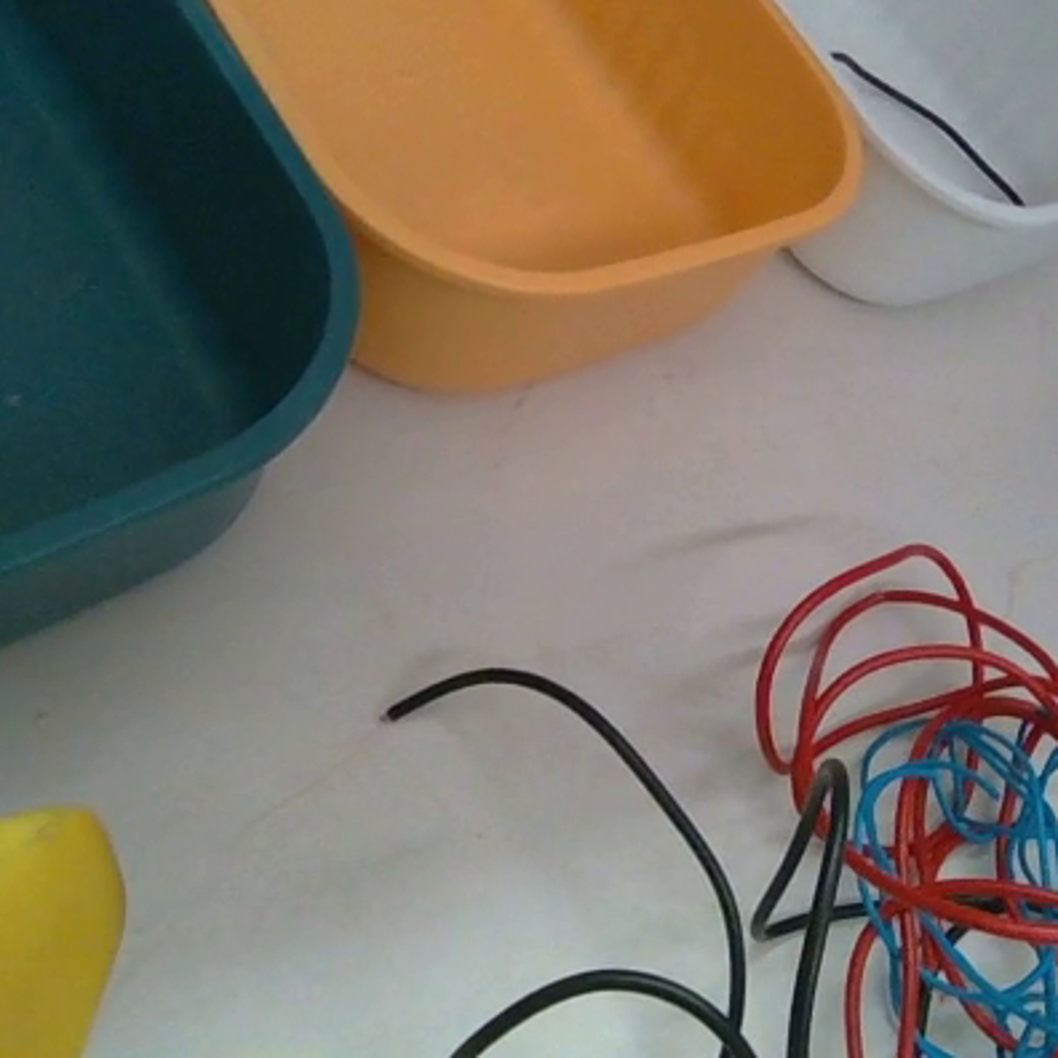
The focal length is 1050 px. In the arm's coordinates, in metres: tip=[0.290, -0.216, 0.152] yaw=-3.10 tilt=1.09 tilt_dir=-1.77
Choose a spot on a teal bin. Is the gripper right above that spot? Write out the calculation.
Teal bin: pixel (62, 263)
Spot straight below the gripper: (341, 1019)
Offset right in the image ≈ -0.090 m
Offset up in the image ≈ 0.155 m
Image right, in the arm's axes = (cos(yaw), sin(yaw)) = (cos(-3.10), sin(-3.10)) = (-0.999, -0.042)
Image up, in the arm's axes = (-sin(yaw), cos(yaw)) = (0.042, -0.999)
Move = offset right × image right + offset up × image up = -0.090 × (-0.999, -0.042) + 0.155 × (0.042, -0.999) = (0.096, -0.151) m
Goal = tip + move = (0.290, -0.216) + (0.096, -0.151) = (0.386, -0.367) m
Distance to move = √(0.096² + (-0.151)²) = 0.179 m
Lined up (within 0.02 m)? 0.179 ≥ 0.02, so no
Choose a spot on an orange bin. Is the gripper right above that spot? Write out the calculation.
Orange bin: pixel (559, 110)
Spot straight below the gripper: (341, 1019)
Offset right in the image ≈ 0.030 m
Offset up in the image ≈ 0.265 m
Image right, in the arm's axes = (cos(yaw), sin(yaw)) = (cos(-3.10), sin(-3.10)) = (-0.999, -0.042)
Image up, in the arm's axes = (-sin(yaw), cos(yaw)) = (0.042, -0.999)
Move = offset right × image right + offset up × image up = 0.030 × (-0.999, -0.042) + 0.265 × (0.042, -0.999) = (-0.019, -0.266) m
Goal = tip + move = (0.290, -0.216) + (-0.019, -0.266) = (0.271, -0.482) m
Distance to move = √((-0.019)² + (-0.266)²) = 0.267 m
Lined up (within 0.02 m)? 0.267 ≥ 0.02, so no
